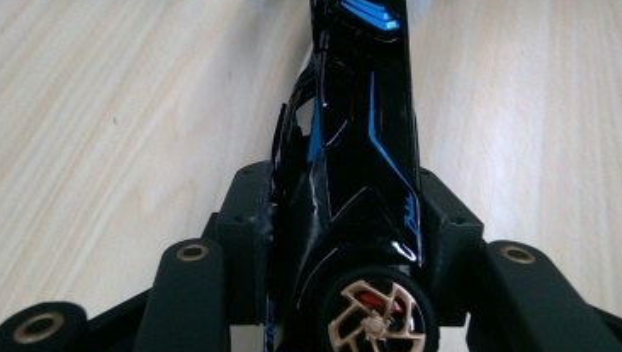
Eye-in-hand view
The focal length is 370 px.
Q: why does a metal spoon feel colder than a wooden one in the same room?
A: metal conducts heat away from your hand faster than wood does, so it feels colder.
Q: What's the camera depth reading for the black toy car near [359, 133] (millimeters)? Roughly is fine.
A: 80mm
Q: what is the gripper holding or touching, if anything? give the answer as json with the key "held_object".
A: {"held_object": "black toy car with blue markings"}
Q: delta depth the surface at [97, 116] vs the surface at [148, 286] (millimeters)? Roughly is fine.
A: 29mm
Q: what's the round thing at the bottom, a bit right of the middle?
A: it's a wheel with gold-colored spokes and a black rim.
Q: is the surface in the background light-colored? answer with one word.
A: yes
